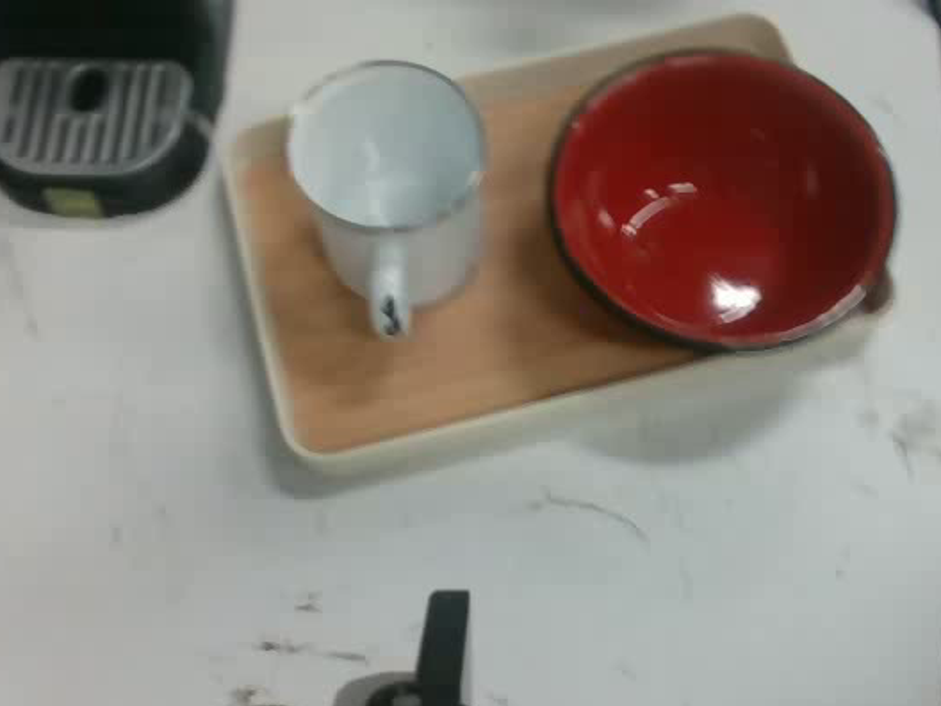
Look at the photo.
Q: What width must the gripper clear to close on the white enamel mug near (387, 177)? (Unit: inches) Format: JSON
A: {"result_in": 3.0}
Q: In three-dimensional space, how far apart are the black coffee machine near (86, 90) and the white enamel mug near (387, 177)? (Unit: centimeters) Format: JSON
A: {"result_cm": 17.3}
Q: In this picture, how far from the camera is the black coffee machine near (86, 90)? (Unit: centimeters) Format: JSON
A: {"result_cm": 53.8}
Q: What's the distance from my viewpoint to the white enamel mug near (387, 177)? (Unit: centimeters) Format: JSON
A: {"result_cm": 48.4}
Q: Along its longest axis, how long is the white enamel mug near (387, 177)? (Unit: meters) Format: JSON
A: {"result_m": 0.107}
